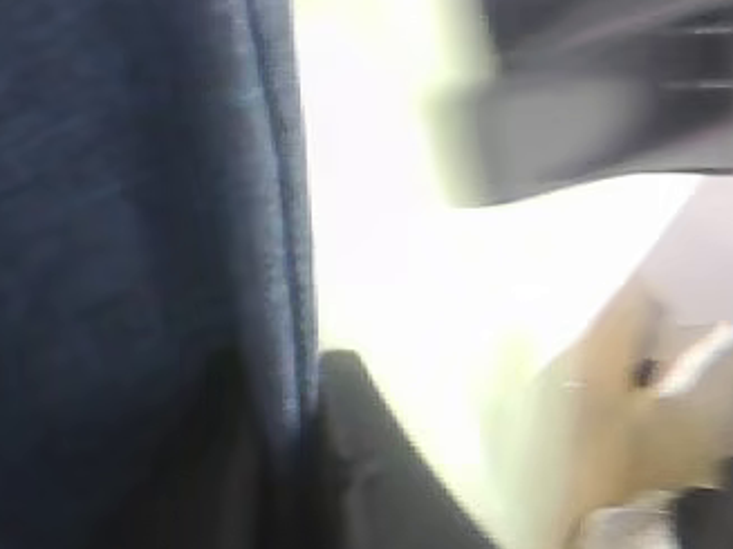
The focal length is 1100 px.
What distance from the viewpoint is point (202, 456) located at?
0.309 ft

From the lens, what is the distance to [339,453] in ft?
0.314

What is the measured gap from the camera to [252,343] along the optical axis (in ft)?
0.338

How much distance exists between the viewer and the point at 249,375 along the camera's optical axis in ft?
0.351

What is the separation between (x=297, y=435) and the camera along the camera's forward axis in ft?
0.348

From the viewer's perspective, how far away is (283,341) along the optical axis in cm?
10.3

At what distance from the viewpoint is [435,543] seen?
0.275ft

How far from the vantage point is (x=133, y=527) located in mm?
84

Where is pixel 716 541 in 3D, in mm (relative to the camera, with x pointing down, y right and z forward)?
(154, 203, 698)

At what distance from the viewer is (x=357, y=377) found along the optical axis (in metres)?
0.112
